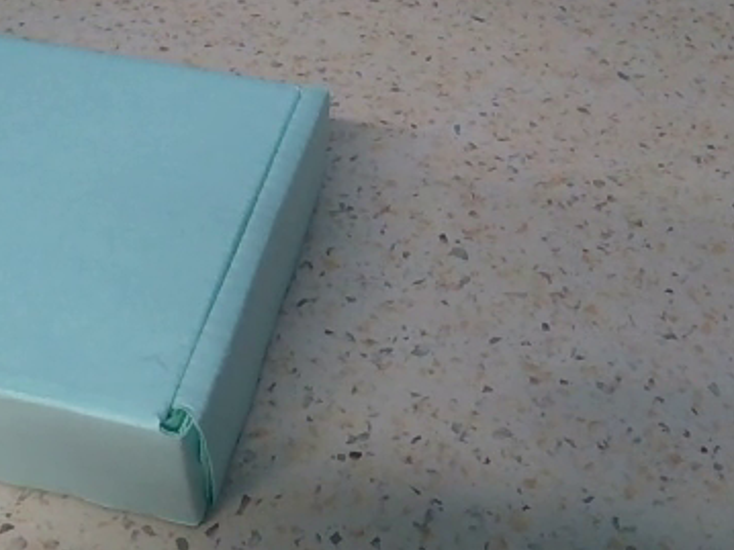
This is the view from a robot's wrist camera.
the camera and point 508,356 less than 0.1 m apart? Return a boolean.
false
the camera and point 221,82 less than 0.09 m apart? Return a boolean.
false
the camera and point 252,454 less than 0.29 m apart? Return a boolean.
true
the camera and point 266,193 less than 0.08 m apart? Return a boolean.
false
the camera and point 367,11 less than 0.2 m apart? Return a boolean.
false
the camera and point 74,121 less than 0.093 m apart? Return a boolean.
false
